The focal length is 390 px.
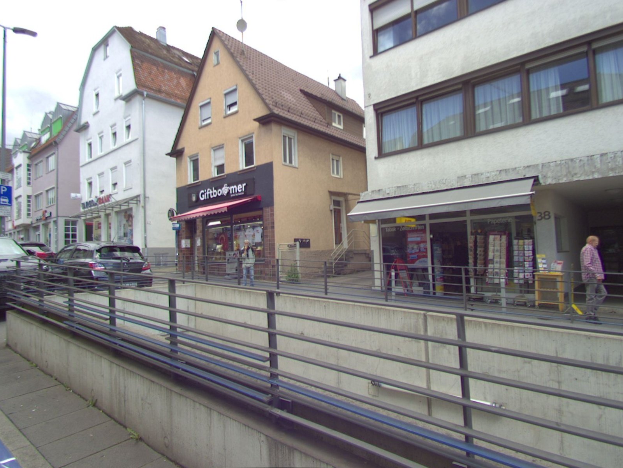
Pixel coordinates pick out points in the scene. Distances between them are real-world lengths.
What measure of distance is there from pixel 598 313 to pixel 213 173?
1546cm

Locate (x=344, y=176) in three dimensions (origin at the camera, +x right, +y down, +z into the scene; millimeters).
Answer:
(1647, -2891, 20277)

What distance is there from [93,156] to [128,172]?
5.66m

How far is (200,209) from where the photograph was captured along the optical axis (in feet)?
60.6

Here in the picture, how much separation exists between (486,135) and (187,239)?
48.4ft

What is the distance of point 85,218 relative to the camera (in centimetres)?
2789

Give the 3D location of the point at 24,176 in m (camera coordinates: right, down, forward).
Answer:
(-27.98, -5.42, 35.92)

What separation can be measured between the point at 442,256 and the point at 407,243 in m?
1.09

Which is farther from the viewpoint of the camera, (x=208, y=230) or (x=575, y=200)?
(x=208, y=230)

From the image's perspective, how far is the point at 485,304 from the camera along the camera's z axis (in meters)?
10.5

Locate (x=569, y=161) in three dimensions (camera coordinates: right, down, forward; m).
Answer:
(5.74, -1.58, 9.10)

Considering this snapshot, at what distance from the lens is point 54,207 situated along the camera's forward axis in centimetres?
3209

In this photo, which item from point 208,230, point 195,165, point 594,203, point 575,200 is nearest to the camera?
point 575,200

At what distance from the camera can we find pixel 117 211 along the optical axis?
2467 cm

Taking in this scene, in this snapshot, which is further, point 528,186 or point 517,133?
point 517,133

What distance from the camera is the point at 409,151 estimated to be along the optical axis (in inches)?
490

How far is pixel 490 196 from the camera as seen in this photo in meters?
9.29

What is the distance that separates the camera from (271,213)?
16.0 metres

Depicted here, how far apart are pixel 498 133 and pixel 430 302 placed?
4.79 meters

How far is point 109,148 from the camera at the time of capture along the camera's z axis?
25688 millimetres

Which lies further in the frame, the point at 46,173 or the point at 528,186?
the point at 46,173

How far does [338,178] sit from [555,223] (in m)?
11.2

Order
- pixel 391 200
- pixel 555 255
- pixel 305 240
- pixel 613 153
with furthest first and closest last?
pixel 305 240
pixel 391 200
pixel 555 255
pixel 613 153
